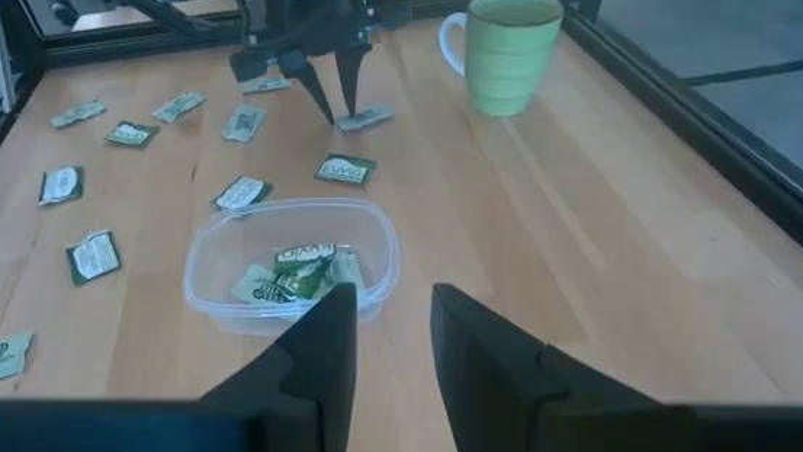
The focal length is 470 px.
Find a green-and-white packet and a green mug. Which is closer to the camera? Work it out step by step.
Green-and-white packet: at (189, 99), depth ≈ 57.0 cm
Green mug: at (511, 22), depth ≈ 43.2 cm
Compare the depths: 43.2 < 57.0
Closer: green mug
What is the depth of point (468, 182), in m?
0.435
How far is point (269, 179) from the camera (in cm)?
45.6
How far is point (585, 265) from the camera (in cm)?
36.0
